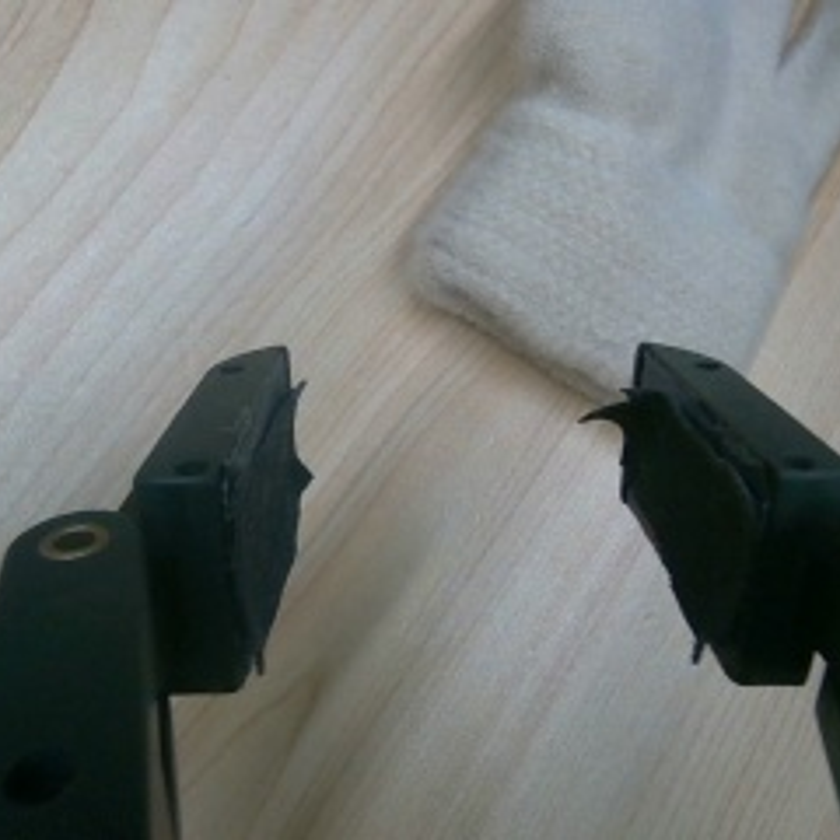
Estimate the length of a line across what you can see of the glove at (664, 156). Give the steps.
Physical size: about 8.2 cm
Edges: (522, 91), (808, 223)
Size in pixels = sqrt((808 - 522)^2 + (223 - 91)^2) = 315 px
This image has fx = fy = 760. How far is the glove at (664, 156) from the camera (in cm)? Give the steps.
Depth = focal length * physical size / size in pixels = 760 * 8.2 / 315 = 19.8 cm
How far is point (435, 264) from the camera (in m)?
0.17
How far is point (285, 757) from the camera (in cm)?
14.0
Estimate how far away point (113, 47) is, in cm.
17.3
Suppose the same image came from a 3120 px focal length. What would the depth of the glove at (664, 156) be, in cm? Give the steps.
Depth = focal length * physical size / size in pixels = 3120 * 8.2 / 315 = 81.2 cm
